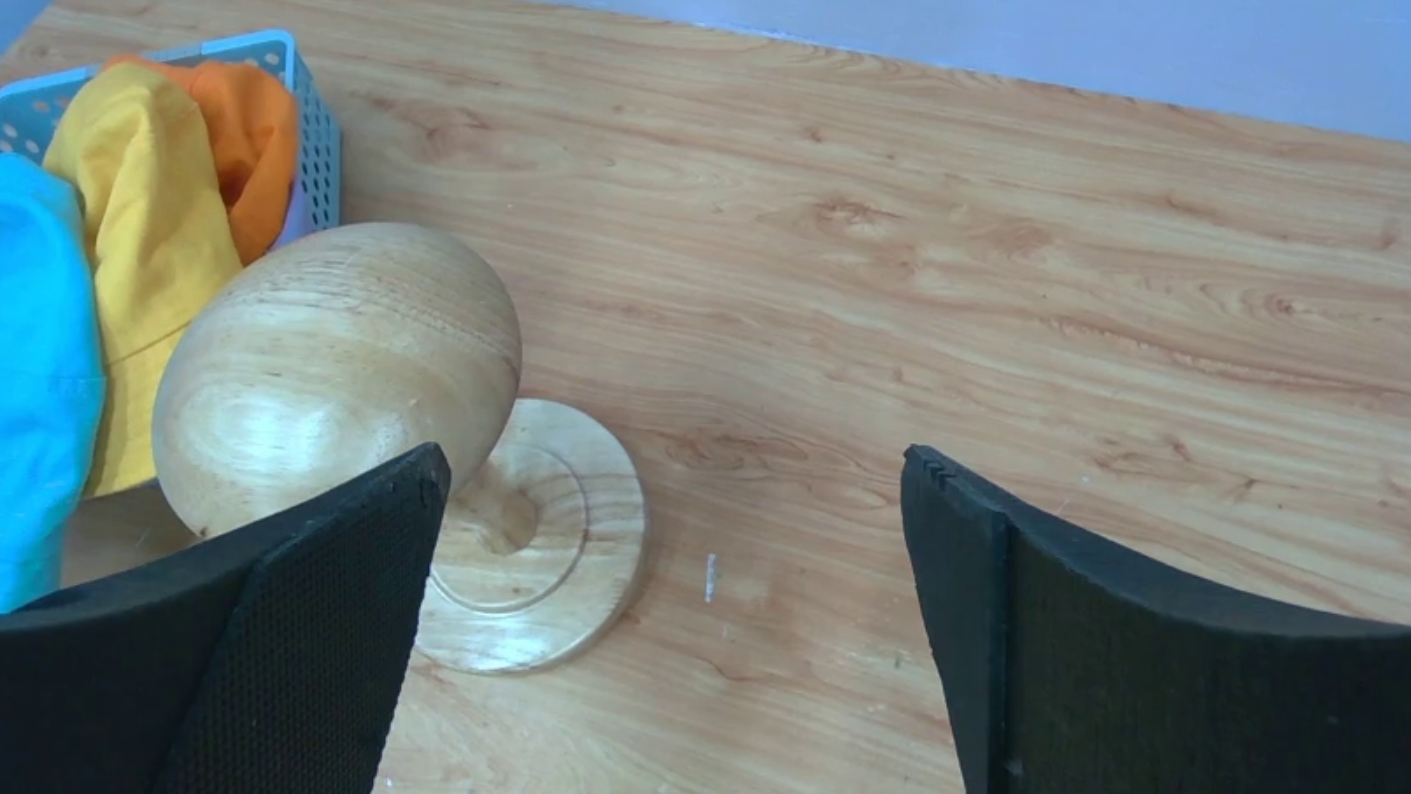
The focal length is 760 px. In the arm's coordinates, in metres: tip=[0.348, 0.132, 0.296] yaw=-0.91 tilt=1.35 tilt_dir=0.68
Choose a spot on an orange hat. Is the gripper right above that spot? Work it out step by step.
Orange hat: at (249, 109)
Where the gripper would land: (727, 653)
Offset right in the picture ≈ -0.262 m
Offset up in the picture ≈ 0.272 m
Picture right, in the arm's axes = (cos(yaw), sin(yaw)) = (cos(-0.91), sin(-0.91)) = (0.614, -0.790)
Picture up, in the arm's axes = (-sin(yaw), cos(yaw)) = (0.790, 0.614)
Move = offset right × picture right + offset up × picture up = -0.262 × (0.614, -0.790) + 0.272 × (0.790, 0.614) = (0.054, 0.374) m
New position = tip + move = (0.348, 0.132) + (0.054, 0.374) = (0.402, 0.506) m
Distance to move = √(0.054² + 0.374²) = 0.378 m
Lined up (within 0.02 m)? 0.378 ≥ 0.02, so no
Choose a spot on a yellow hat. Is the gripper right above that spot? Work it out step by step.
Yellow hat: at (130, 149)
Where the gripper would land: (727, 653)
Offset right in the picture ≈ -0.261 m
Offset up in the picture ≈ 0.191 m
Picture right, in the arm's axes = (cos(yaw), sin(yaw)) = (cos(-0.91), sin(-0.91)) = (0.614, -0.790)
Picture up, in the arm's axes = (-sin(yaw), cos(yaw)) = (0.790, 0.614)
Move = offset right × picture right + offset up × picture up = -0.261 × (0.614, -0.790) + 0.191 × (0.790, 0.614) = (-0.009, 0.323) m
New position = tip + move = (0.348, 0.132) + (-0.009, 0.323) = (0.339, 0.455) m
Distance to move = √((-0.009)² + 0.323²) = 0.323 m
Lined up (within 0.02 m)? 0.323 ≥ 0.02, so no
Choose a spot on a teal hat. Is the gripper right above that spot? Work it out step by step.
Teal hat: at (32, 311)
Where the gripper would land: (727, 653)
Offset right in the picture ≈ -0.291 m
Offset up in the picture ≈ 0.117 m
Picture right, in the arm's axes = (cos(yaw), sin(yaw)) = (cos(-0.91), sin(-0.91)) = (0.614, -0.790)
Picture up, in the arm's axes = (-sin(yaw), cos(yaw)) = (0.790, 0.614)
Move = offset right × picture right + offset up × picture up = -0.291 × (0.614, -0.790) + 0.117 × (0.790, 0.614) = (-0.086, 0.302) m
New position = tip + move = (0.348, 0.132) + (-0.086, 0.302) = (0.262, 0.434) m
Distance to move = √((-0.086)² + 0.302²) = 0.314 m
Lined up (within 0.02 m)? 0.314 ≥ 0.02, so no
